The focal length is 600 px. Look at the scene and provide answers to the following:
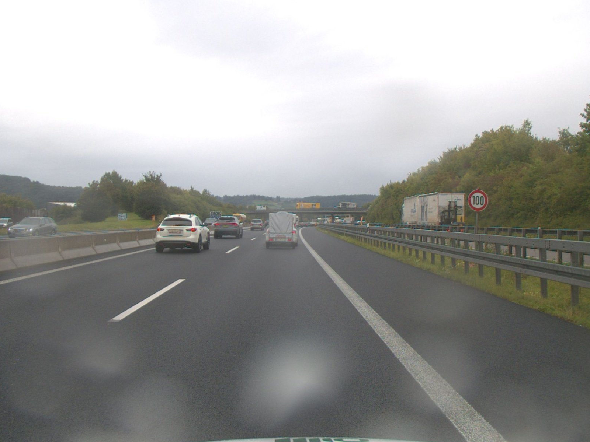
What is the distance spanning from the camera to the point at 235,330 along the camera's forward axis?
8.37m

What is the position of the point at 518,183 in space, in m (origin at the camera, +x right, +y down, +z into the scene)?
(21.29, -3.39, 56.84)

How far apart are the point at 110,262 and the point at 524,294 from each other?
1336 centimetres

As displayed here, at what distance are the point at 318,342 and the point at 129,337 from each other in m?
2.40

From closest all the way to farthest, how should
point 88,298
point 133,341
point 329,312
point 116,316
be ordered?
point 133,341, point 116,316, point 329,312, point 88,298

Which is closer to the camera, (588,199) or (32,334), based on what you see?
(32,334)

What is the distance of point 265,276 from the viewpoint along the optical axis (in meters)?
16.0

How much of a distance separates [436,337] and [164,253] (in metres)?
18.8

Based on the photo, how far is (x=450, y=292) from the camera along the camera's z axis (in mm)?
12935

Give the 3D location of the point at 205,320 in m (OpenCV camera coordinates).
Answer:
(-1.36, 1.46, 9.11)

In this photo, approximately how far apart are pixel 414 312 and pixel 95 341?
5.22m

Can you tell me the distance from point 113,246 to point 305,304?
1692 centimetres

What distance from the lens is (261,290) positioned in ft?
42.5

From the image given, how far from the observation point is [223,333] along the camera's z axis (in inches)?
317

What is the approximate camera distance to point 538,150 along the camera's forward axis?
65489 mm

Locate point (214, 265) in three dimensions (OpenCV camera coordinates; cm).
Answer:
(-265, 137, 1947)

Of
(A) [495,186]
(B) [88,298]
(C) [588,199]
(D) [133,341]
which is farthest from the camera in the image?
(A) [495,186]

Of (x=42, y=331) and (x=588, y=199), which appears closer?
(x=42, y=331)

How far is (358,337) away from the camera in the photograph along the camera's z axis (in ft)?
25.5

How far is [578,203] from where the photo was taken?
45.7 meters

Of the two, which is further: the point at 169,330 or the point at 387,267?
the point at 387,267

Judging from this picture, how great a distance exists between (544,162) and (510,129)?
23372 mm

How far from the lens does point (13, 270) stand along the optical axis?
628 inches
